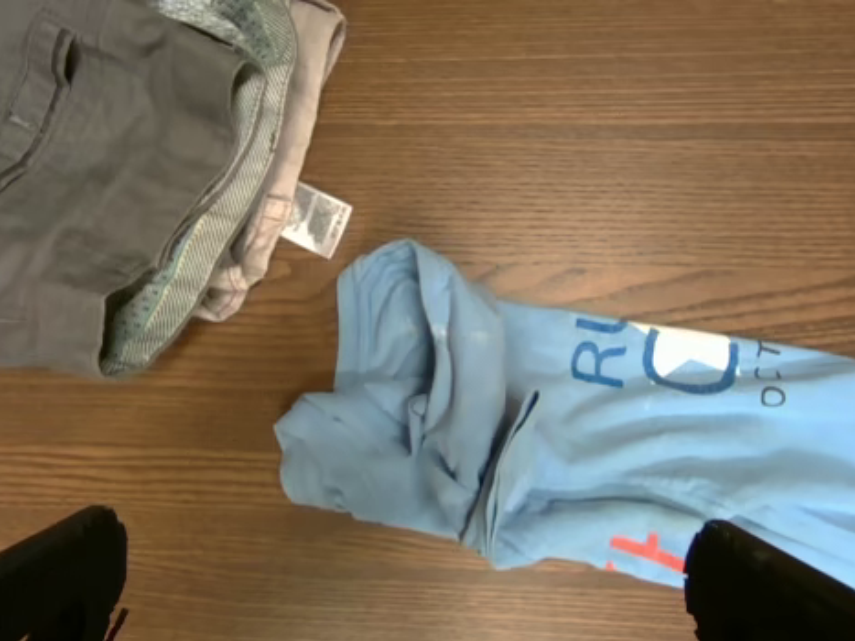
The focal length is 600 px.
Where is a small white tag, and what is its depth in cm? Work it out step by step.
Location: (321, 213)
Edges: (304, 245), (327, 194)
Apparent size = √((327 - 304)² + (245 - 194)²) = 56 px
Actual size ≈ 3.6 cm
Distance from the camera = focal length × actual size / apparent size = 600 × 3.6 / 56 = 38.6 cm
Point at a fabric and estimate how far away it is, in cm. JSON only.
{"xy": [588, 473], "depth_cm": 33.1}
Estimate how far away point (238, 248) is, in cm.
34.3
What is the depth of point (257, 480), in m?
0.380
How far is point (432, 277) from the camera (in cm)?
33.3
